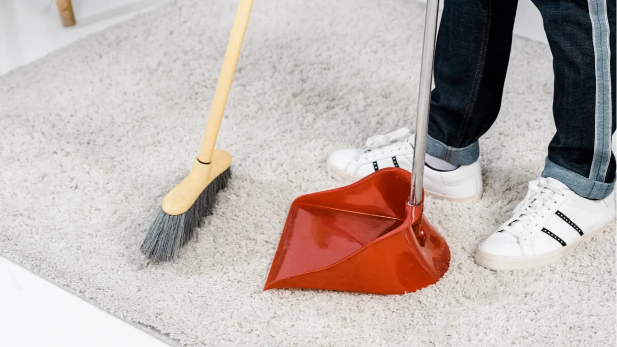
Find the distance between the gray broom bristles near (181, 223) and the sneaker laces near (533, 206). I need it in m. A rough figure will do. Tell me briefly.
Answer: Around 0.6 metres.
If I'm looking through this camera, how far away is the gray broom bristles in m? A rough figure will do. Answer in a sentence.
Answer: I'd say 1.5 metres.
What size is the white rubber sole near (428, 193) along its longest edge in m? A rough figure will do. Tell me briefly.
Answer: 0.3 metres, roughly.
